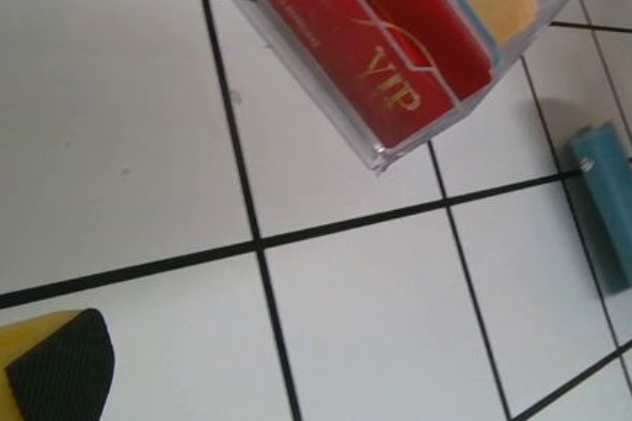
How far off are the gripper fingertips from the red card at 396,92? 14.9 cm
